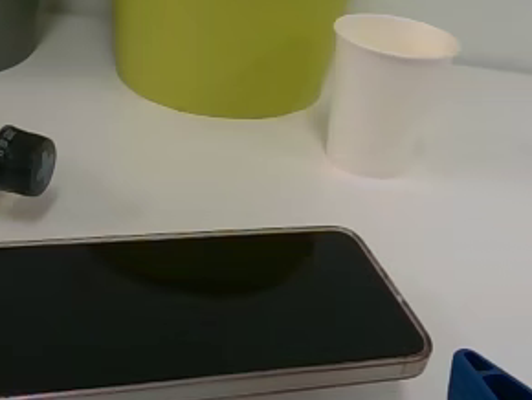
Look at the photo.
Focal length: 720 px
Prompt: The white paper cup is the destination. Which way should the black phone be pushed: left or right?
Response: right

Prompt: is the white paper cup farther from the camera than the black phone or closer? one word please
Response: farther

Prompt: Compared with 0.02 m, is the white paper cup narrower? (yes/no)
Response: no

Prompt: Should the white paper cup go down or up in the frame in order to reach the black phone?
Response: down

